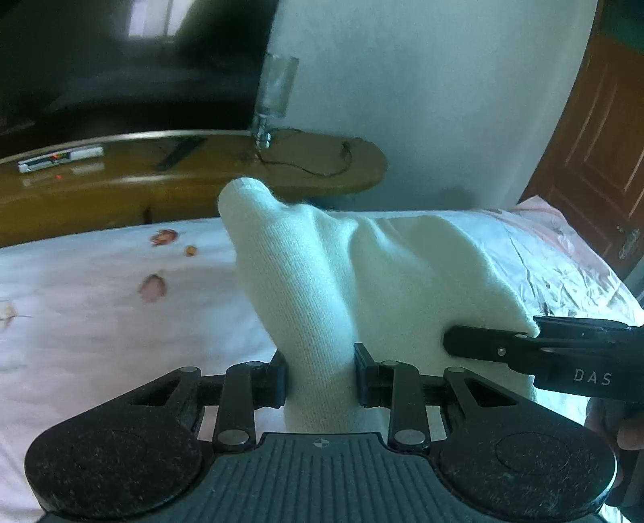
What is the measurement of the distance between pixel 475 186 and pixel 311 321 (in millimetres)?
1619

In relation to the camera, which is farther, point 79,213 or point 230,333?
point 79,213

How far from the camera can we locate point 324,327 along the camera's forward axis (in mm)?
136

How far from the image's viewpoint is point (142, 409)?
0.204ft

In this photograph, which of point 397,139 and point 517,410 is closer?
point 517,410

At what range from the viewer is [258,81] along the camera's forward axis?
0.61m

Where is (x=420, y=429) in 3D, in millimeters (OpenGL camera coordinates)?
(24, -36, -64)

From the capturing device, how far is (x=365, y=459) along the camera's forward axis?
55 mm

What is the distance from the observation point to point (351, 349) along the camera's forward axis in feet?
0.45

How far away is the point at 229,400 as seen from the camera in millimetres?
78

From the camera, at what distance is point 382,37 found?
2.618ft

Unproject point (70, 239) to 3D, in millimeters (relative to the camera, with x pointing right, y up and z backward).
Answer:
(-332, 52, -292)

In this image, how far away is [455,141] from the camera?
1.20 meters

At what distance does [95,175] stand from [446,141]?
134.7 cm

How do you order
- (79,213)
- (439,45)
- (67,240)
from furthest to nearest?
(439,45) → (79,213) → (67,240)

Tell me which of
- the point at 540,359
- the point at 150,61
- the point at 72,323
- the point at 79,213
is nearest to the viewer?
the point at 540,359

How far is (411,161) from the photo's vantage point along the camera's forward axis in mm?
1217

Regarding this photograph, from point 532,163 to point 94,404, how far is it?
6.823 ft

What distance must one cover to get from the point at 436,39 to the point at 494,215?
2.533 feet

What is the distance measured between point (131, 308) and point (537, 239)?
35.03 inches

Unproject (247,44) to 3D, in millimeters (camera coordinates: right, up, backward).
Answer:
(-173, 543, -527)

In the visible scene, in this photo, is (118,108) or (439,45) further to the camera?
(439,45)

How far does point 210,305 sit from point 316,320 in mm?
184
